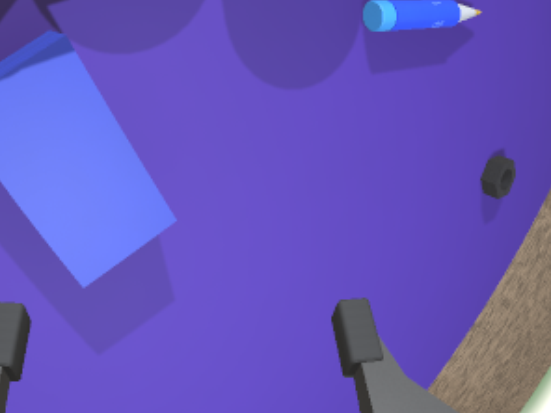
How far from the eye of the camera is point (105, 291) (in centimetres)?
26.2

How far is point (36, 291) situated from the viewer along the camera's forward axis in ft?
0.78

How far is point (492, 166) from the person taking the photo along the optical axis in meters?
0.43

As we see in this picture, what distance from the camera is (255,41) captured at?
261 mm

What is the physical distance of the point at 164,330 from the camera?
294 millimetres

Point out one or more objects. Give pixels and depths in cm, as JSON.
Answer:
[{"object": "block", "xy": [62, 157], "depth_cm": 19.0}, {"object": "marker", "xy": [414, 13], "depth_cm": 29.7}, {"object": "nut", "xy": [494, 175], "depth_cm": 42.9}]

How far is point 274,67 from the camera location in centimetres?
27.3

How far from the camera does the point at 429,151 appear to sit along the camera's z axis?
0.38 meters

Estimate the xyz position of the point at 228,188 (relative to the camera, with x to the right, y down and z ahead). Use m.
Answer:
(-0.026, -0.010, 0.283)

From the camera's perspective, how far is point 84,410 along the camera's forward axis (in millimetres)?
284

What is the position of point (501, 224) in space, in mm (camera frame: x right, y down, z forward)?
(229, 23, 496)
